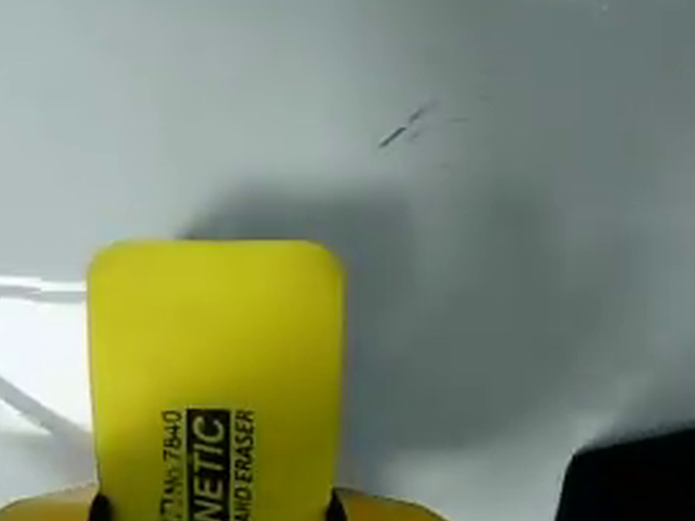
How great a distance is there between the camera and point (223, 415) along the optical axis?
89 mm

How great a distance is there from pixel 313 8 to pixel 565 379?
0.131 metres

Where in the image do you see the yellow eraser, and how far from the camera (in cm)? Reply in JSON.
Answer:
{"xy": [215, 455], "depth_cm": 8.9}

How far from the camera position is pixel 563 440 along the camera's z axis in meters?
0.157

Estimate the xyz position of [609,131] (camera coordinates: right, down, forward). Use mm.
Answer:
(85, -39, 154)

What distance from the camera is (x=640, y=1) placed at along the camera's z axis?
155 millimetres

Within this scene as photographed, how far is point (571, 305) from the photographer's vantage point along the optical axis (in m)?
0.154

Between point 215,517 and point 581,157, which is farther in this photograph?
point 581,157

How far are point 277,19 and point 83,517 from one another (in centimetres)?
13.0

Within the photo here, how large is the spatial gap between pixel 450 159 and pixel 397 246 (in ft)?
0.094

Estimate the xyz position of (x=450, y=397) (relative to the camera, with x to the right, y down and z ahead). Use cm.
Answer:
(3.1, 3.8, 15.0)

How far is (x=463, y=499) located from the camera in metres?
0.153

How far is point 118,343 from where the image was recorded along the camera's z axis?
8.7 cm

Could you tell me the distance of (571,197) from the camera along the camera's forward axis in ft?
0.501

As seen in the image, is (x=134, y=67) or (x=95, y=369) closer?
(x=95, y=369)

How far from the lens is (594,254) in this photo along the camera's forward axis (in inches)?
6.09

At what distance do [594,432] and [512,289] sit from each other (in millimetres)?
59

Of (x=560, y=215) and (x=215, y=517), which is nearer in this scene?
(x=215, y=517)
